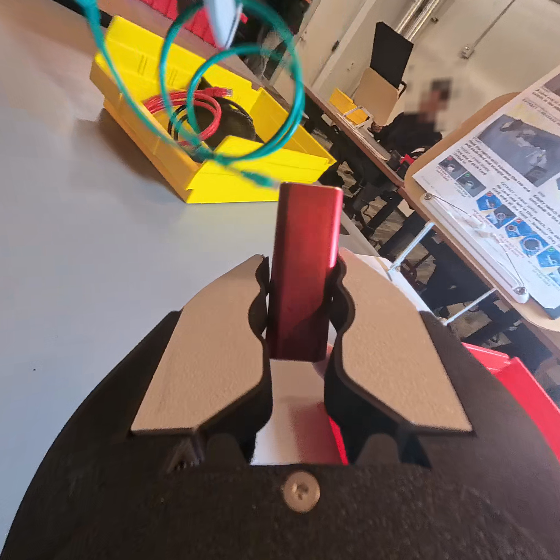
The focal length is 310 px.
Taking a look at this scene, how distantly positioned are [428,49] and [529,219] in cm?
537.4

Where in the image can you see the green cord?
(292, 102)

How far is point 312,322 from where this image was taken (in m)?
0.11

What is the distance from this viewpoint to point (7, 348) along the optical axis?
18.4cm

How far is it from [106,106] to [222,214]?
20.2 cm

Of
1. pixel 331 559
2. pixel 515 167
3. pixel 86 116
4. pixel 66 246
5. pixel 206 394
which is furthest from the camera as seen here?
pixel 515 167

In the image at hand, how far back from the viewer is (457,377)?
7.0cm

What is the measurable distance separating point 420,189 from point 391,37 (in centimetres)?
176.2

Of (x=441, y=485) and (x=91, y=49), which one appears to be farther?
(x=91, y=49)

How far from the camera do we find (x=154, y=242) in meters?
0.30

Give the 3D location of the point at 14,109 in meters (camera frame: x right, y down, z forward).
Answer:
(-0.258, -0.168, 0.319)

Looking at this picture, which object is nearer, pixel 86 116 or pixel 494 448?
pixel 494 448

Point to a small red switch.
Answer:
(304,267)

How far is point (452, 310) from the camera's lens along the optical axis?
267.1 cm

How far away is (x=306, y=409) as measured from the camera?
0.889 feet

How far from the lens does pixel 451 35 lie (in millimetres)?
4064

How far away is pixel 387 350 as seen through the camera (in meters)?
0.08

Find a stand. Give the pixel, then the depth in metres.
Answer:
[552, 188], 0.407 metres

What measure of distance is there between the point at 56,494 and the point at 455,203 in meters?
0.54

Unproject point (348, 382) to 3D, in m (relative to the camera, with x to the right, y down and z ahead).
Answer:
(0.016, 0.024, 0.071)
